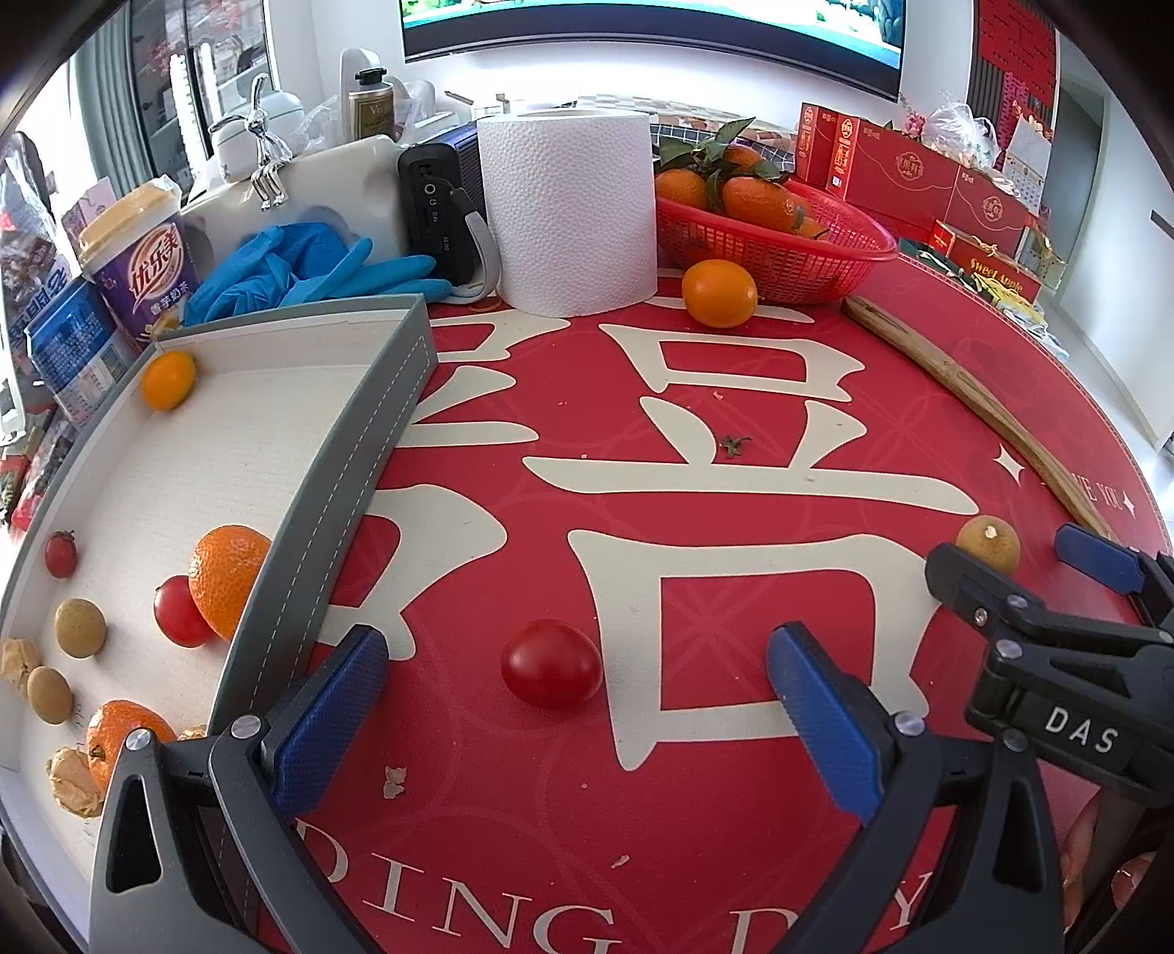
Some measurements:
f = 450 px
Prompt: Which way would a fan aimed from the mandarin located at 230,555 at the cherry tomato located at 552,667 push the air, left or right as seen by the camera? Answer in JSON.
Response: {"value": "right"}

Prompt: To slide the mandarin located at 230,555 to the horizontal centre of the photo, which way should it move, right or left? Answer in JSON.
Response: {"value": "right"}

